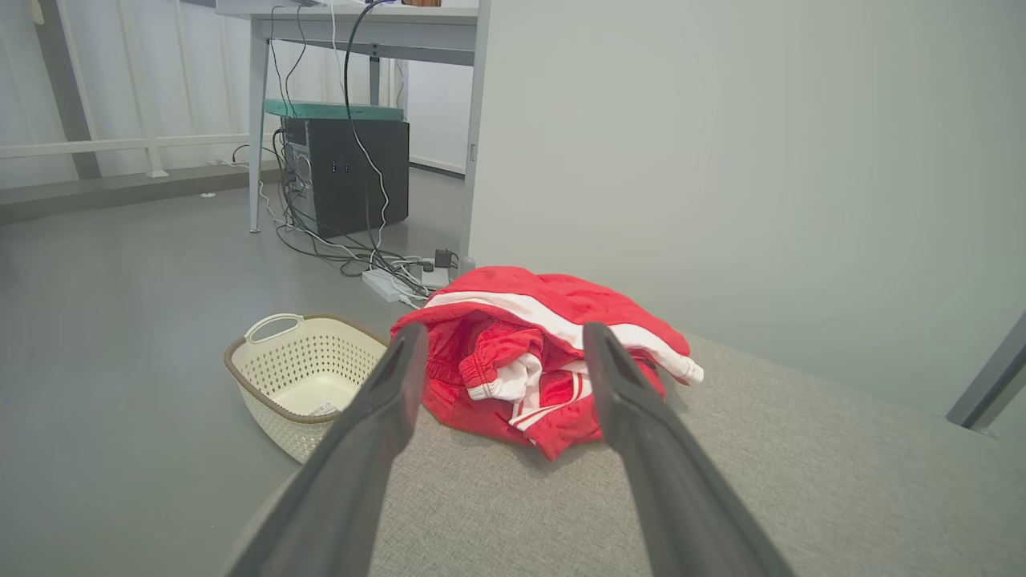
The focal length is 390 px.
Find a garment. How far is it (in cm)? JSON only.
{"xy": [536, 356], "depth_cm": 30.4}
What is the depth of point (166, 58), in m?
1.619
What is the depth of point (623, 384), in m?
0.079
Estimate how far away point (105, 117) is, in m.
1.520
